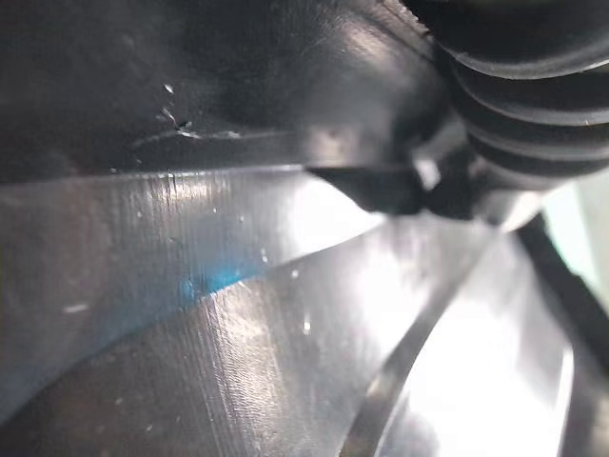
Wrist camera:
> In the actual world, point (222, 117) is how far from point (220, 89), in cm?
Straight line: 1.1cm.
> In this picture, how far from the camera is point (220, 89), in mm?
Close to 65mm.
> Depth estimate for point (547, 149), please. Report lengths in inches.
I'd say 2.8in.
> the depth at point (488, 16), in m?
Maybe 0.046m.
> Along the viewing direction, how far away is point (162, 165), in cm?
6.4cm or so.
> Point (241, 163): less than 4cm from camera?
Nope.
